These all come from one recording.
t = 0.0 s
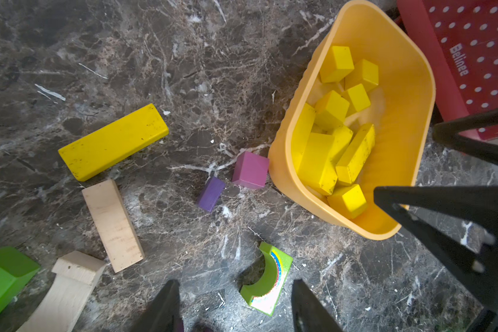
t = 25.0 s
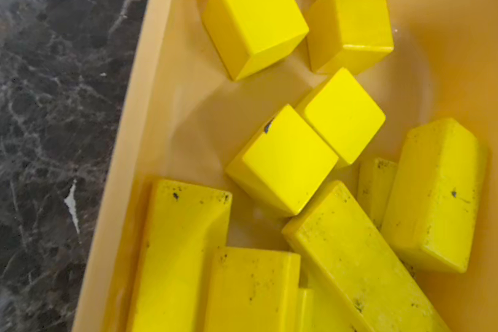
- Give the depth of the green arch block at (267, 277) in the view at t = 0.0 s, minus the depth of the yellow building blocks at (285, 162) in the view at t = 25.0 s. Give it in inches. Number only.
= 2.2
